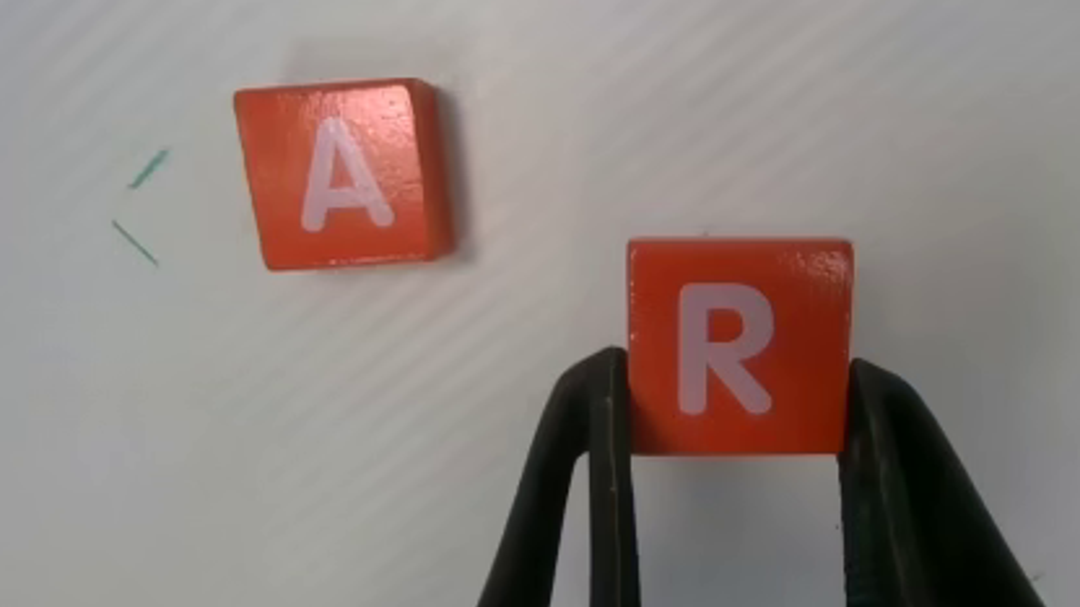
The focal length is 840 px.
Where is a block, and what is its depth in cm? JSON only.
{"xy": [738, 302], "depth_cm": 10.9}
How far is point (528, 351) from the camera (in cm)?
16.1
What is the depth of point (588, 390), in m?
0.113
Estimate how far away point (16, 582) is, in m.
0.174
